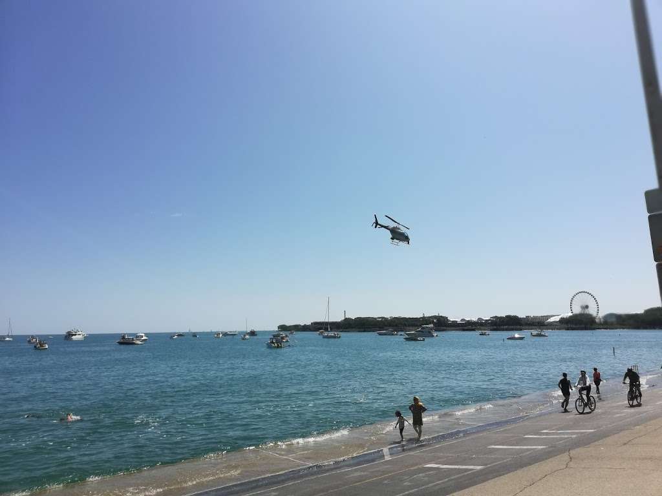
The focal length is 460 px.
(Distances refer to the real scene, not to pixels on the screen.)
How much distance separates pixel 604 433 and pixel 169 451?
2023 cm

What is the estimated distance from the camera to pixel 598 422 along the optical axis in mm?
21938

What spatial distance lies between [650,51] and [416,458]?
16.5 m

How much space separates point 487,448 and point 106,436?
22.4 m

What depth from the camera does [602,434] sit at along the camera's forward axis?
17.8 metres

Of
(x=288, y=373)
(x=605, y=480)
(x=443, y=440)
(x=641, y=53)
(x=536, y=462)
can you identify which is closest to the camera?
(x=641, y=53)

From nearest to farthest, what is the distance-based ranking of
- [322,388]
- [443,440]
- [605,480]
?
[605,480], [443,440], [322,388]

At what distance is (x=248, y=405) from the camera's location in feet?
124

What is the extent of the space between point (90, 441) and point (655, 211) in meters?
30.3

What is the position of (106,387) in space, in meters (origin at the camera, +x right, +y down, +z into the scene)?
(-25.82, 16.06, 52.62)

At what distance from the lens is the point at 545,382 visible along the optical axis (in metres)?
50.5

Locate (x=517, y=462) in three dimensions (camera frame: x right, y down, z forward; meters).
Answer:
(5.98, 6.89, 14.63)

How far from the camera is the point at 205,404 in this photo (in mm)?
38844

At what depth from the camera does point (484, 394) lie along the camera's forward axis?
136 ft

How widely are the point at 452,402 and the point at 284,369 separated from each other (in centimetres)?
3908

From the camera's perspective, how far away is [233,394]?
1747 inches

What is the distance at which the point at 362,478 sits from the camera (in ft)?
48.1

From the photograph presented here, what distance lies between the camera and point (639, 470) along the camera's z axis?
35.3 feet

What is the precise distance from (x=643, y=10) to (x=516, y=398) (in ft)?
129

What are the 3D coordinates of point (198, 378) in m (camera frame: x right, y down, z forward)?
(-17.38, 17.13, 59.72)

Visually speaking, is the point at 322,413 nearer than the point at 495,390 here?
Yes

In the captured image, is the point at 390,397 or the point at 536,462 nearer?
the point at 536,462

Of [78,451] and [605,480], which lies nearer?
[605,480]
